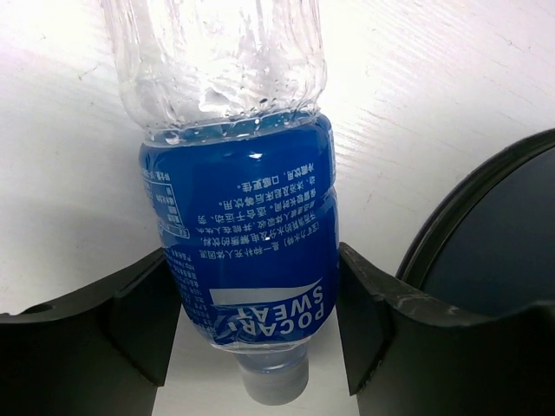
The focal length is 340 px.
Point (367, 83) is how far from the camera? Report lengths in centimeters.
15.4 centimeters
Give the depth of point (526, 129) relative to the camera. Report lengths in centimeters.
17.4 centimeters
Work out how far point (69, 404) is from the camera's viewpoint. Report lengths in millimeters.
69 millimeters
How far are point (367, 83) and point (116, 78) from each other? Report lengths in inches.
4.2 inches
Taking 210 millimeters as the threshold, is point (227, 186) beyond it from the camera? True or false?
false
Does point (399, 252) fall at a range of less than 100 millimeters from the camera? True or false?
false
